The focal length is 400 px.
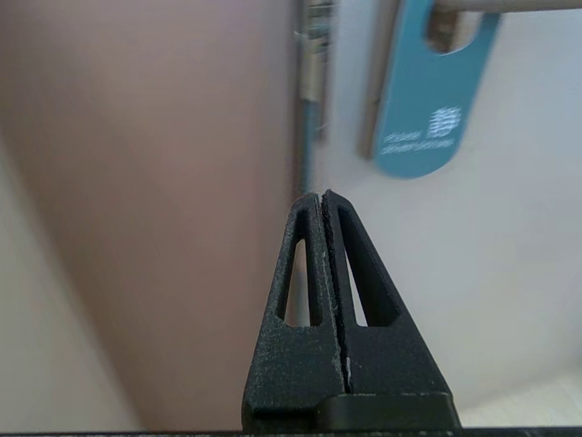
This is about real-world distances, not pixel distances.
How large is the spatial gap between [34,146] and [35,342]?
21.1cm

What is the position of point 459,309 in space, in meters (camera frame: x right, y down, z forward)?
(0.305, 0.166, 0.712)

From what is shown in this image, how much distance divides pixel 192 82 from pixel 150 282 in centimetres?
30.9

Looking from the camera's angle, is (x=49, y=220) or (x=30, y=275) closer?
(x=30, y=275)

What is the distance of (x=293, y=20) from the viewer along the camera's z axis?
1.242 feet

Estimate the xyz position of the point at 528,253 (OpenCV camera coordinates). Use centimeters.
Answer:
(39.9, 5.9, 66.1)

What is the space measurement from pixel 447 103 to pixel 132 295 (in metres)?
0.504

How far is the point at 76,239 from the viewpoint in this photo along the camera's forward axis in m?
0.509

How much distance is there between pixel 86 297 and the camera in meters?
0.572

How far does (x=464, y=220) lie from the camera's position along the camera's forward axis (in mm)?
561

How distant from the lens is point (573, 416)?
101.6cm

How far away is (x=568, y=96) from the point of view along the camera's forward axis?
0.474 m

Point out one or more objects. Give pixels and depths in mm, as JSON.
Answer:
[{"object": "sign", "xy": [424, 115], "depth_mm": 342}]

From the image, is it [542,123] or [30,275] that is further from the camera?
[542,123]

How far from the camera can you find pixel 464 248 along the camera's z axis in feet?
1.975

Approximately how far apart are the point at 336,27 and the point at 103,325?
0.546 m

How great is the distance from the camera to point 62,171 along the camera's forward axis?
17.73 inches

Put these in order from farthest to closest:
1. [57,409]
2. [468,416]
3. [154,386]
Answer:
[468,416] > [154,386] > [57,409]
